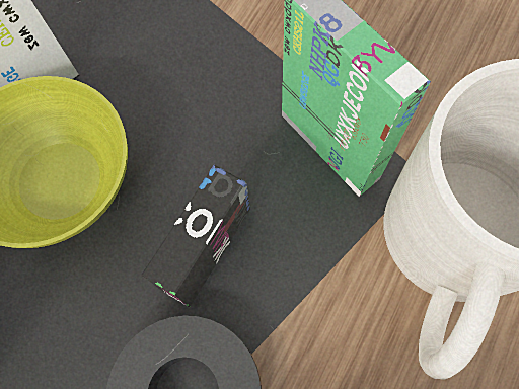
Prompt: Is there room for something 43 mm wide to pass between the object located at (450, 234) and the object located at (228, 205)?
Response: yes

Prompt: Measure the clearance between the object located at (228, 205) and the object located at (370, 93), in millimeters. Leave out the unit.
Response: 48

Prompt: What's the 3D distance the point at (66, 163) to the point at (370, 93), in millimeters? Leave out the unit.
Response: 172

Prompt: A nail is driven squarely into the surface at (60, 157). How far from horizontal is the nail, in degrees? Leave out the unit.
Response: 90

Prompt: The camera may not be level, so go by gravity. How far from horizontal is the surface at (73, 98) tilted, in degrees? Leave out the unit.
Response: 63

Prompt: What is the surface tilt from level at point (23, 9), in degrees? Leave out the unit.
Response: 90

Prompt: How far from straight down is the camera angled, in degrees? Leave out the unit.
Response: 19

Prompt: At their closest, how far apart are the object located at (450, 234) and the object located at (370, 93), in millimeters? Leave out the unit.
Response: 7

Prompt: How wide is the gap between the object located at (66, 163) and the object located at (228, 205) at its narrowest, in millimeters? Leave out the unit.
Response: 34

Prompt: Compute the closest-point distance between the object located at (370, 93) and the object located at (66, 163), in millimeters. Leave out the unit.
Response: 81

